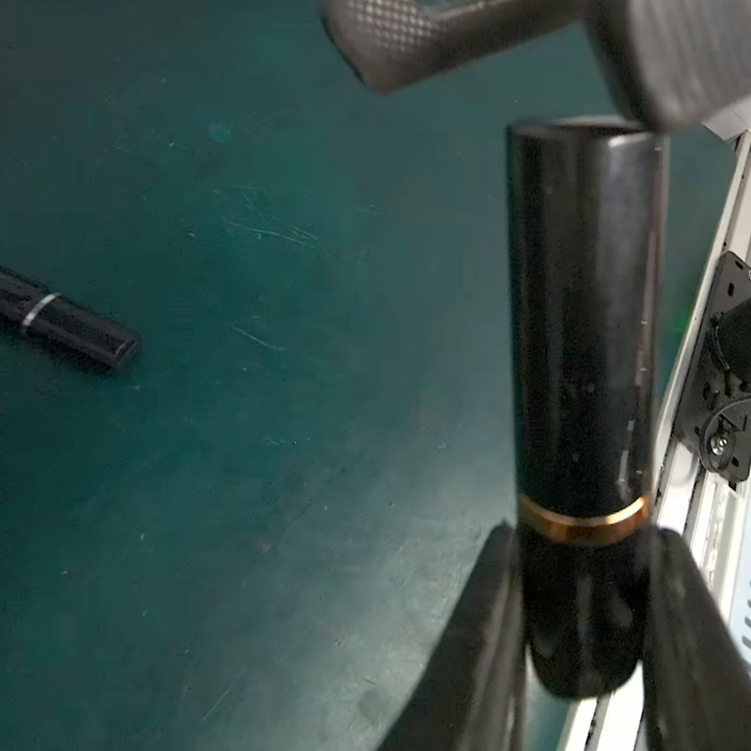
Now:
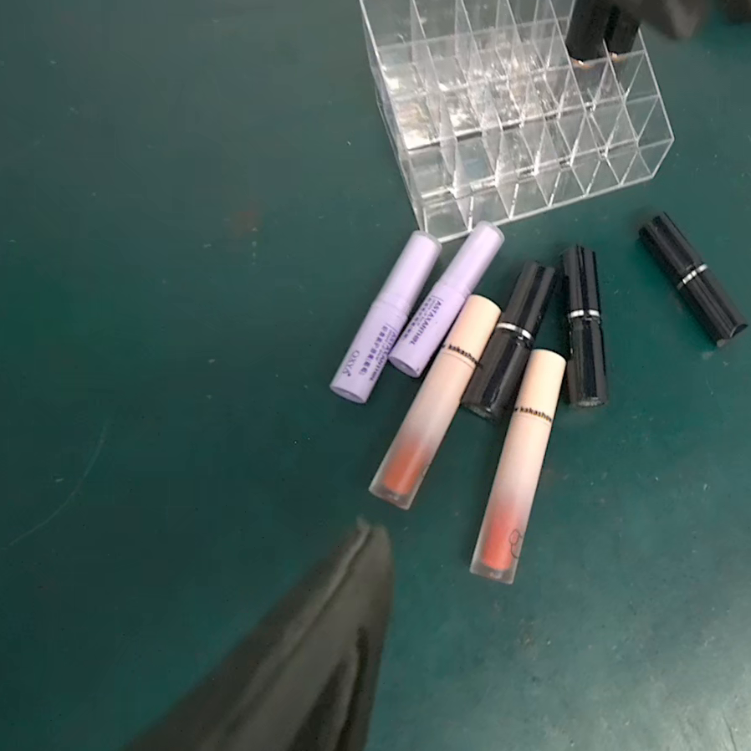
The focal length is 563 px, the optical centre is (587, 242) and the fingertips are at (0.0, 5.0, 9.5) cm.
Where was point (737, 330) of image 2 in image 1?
[124, 350]
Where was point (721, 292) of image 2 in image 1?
[87, 316]
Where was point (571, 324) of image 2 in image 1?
out of view
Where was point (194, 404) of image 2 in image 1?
out of view
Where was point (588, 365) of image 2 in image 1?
out of view
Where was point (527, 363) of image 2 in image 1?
out of view
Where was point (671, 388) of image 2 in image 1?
[56, 457]
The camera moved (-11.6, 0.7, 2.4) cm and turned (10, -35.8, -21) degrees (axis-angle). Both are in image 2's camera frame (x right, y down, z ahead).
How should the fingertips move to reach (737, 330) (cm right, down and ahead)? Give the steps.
Same point in image 1: (124, 350)
Lens distortion: small
Without the rotation = (124, 350) rotated by (-10, 35.8, 21) degrees = (520, 336)
Shift in x = 520 - 737 = -217 px
Pixels from centre = 520 - 587 = -67 px
Depth = (focal length * move right - pixels from centre * move ahead) / shift = (563 * (-11.6) - (-67) * 2.4) / (-217) = (-6530.8 - (-160.8)) / (-217) = -6370 / (-217) = 29.4 cm
Right of the camera ~ 7.8 cm
Down from the camera ~ 4.3 cm
Offset = (right, down, depth) - fingertips = (7.8, 4.3, 29.4) - (0.0, 5.0, 9.5) = (7.8, -0.7, 19.9) cm
Between the fingers? no
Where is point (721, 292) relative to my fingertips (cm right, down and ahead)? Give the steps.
Same point in image 1: (87, 316)
Lens distortion: small
Without the rotation = (87, 316) rotated by (-10, 35.8, 21) degrees = (511, 301)
Shift in x = 511 - 721 = -210 px
Pixels from centre = 511 - 587 = -76 px
Depth = (focal length * move right - pixels from centre * move ahead) / shift = (563 * (-11.6) - (-76) * 2.4) / (-210) = (-6530.8 - (-182.4)) / (-210) = -6348.4 / (-210) = 30.2 cm
Right of the camera ~ 7.2 cm
Down from the camera ~ 2.5 cm
Offset = (right, down, depth) - fingertips = (7.2, 2.5, 30.2) - (0.0, 5.0, 9.5) = (7.2, -2.5, 20.7) cm
Between the fingers? no
